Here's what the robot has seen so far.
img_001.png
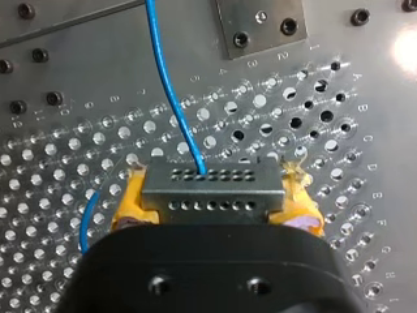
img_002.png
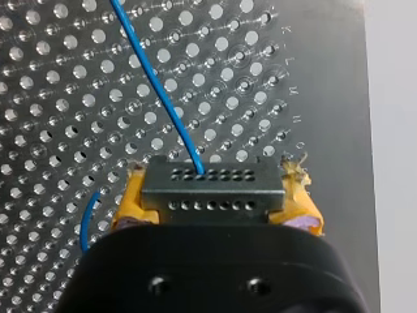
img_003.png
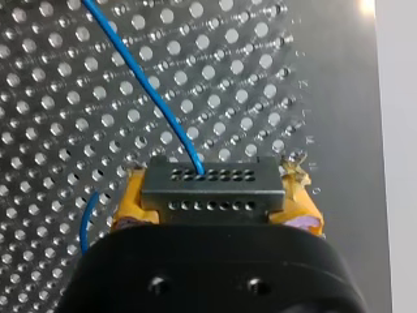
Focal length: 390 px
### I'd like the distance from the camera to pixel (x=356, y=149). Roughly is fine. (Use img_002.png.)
0.31 meters.

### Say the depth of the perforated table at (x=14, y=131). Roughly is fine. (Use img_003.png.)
0.30 meters.

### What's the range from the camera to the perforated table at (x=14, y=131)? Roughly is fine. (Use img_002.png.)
0.30 meters.

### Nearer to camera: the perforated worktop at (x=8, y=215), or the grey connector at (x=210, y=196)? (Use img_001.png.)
The grey connector.

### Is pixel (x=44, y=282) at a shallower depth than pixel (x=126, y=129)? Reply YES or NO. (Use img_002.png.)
NO.

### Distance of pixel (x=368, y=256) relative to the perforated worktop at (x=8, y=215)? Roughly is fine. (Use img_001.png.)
0.29 meters.

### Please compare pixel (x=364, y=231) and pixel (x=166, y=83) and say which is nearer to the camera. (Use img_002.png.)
Pixel (x=166, y=83).

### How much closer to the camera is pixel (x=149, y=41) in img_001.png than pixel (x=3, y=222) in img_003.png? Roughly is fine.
0.04 meters.

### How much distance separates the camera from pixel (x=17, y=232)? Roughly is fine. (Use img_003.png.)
0.33 meters.

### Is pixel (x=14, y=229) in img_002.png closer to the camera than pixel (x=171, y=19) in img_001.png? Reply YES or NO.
NO.

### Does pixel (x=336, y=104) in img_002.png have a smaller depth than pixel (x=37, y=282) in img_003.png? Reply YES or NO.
YES.

